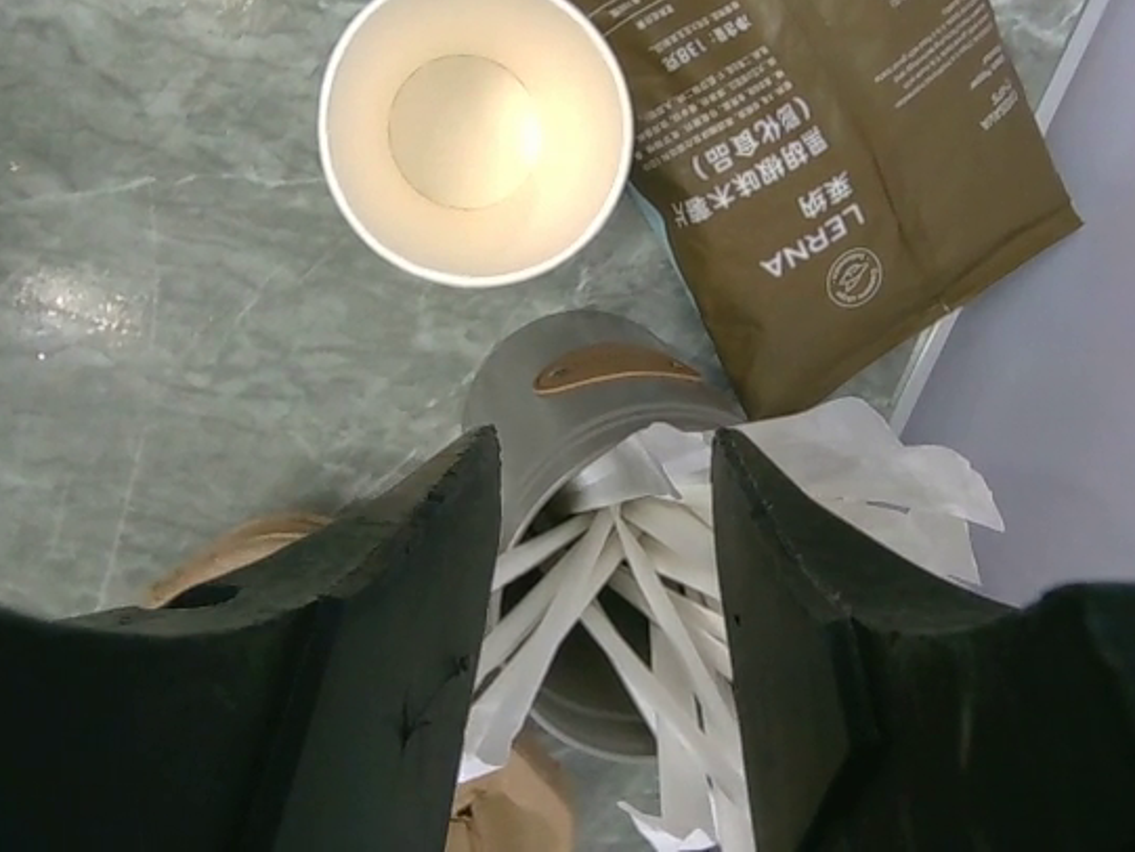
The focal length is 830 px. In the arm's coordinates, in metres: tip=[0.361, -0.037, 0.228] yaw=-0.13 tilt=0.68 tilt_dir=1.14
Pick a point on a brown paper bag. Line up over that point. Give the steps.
Brown paper bag: at (506, 811)
Spot straight below the gripper: (507, 273)
Error right in the picture ≈ -0.014 m
Error up in the picture ≈ -0.225 m
Picture right, in the arm's axes = (cos(yaw), sin(yaw)) = (cos(-0.13), sin(-0.13)) = (0.992, -0.130)
Picture up, in the arm's axes = (-sin(yaw), cos(yaw)) = (0.130, 0.992)
Move = error right · picture right + error up · picture up = -0.014 · (0.992, -0.130) + (-0.225) · (0.130, 0.992) = (-0.043, -0.221) m
Target = tip + move = (0.361, -0.037) + (-0.043, -0.221) = (0.318, -0.258) m
Distance to move = √((-0.043)² + (-0.221)²) = 0.225 m
Lined up before moving (within 0.02 m)? 0.225 ≥ 0.02, so no
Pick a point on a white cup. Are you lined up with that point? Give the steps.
White cup: at (475, 112)
Spot straight below the gripper: (507, 273)
Error right in the picture ≈ -0.012 m
Error up in the picture ≈ 0.067 m
Picture right, in the arm's axes = (cos(yaw), sin(yaw)) = (cos(-0.13), sin(-0.13)) = (0.992, -0.130)
Picture up, in the arm's axes = (-sin(yaw), cos(yaw)) = (0.130, 0.992)
Move = error right · picture right + error up · picture up = -0.012 · (0.992, -0.130) + 0.067 · (0.130, 0.992) = (-0.003, 0.068) m
Target = tip + move = (0.361, -0.037) + (-0.003, 0.068) = (0.358, 0.031) m
Distance to move = √((-0.003)² + 0.068²) = 0.068 m
Lined up (within 0.02 m)? 0.068 ≥ 0.02, so no
